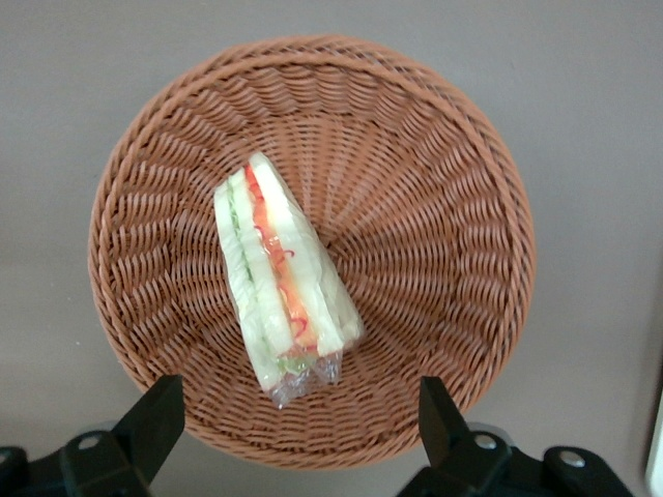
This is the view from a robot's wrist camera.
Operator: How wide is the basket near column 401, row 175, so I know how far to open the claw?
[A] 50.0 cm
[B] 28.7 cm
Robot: [B]
